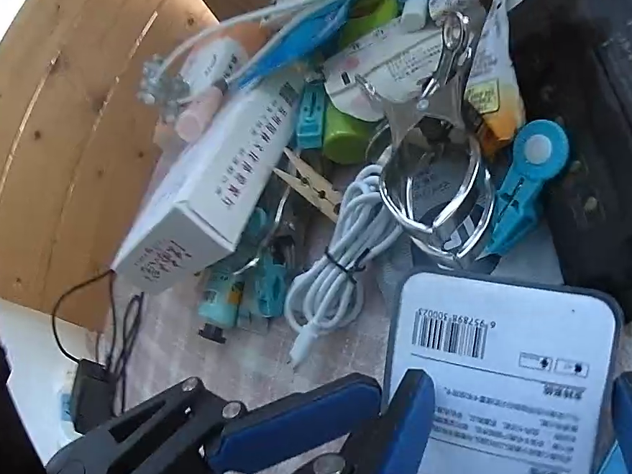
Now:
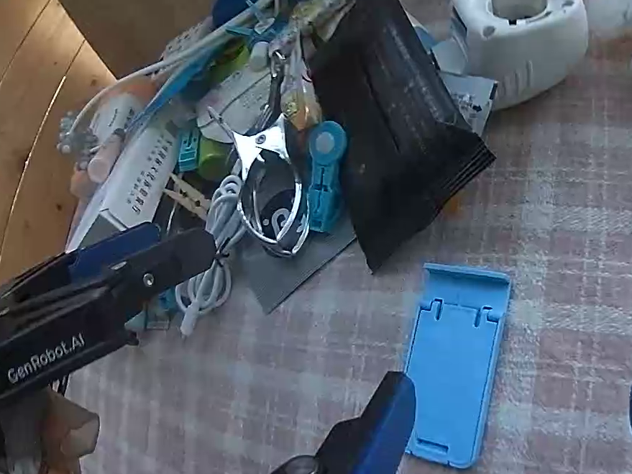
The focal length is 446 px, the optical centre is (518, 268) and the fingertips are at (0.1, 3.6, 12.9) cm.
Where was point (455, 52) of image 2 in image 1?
out of view
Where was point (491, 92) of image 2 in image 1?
out of view
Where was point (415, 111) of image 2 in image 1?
out of view
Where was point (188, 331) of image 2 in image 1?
[299, 356]
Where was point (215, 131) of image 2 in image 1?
[352, 101]
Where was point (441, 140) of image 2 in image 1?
out of view
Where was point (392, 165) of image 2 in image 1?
out of view
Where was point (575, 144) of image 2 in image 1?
out of view
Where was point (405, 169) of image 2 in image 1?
out of view
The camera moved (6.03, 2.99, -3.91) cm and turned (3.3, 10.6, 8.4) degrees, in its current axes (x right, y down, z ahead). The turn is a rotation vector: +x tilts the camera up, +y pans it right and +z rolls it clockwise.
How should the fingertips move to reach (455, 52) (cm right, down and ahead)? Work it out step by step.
In image 1: out of view, so can't triangulate
Estimated depth ≈ 17.0 cm
Right of the camera ≈ -2.7 cm
Down from the camera ≈ -9.1 cm
Offset = (right, down, depth) − fingertips = (-2.7, -9.1, 17.0) − (0.1, 3.6, 12.9) = (-2.8, -12.7, 4.1) cm
Is that point where the fingertips would close? no
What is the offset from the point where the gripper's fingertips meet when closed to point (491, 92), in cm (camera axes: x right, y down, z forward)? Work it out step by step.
In image 1: out of view, so can't triangulate
Estimated depth ≈ 16.4 cm
Right of the camera ≈ -1.1 cm
Down from the camera ≈ -6.8 cm
Offset = (right, down, depth) − fingertips = (-1.1, -6.8, 16.4) − (0.1, 3.6, 12.9) = (-1.2, -10.4, 3.5) cm
Is that point where the fingertips would close? no
